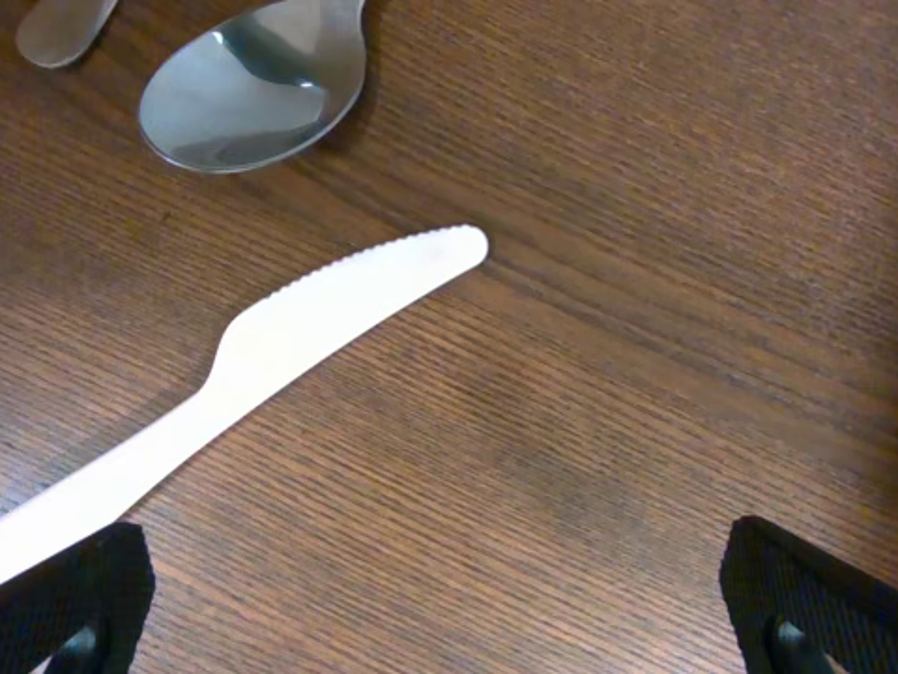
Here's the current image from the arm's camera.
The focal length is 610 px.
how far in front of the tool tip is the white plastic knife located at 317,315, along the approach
7.6 cm
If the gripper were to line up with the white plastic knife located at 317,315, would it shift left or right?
Left
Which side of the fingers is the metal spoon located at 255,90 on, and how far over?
Left by 4.6 cm
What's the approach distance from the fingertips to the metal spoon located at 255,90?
9.1 cm
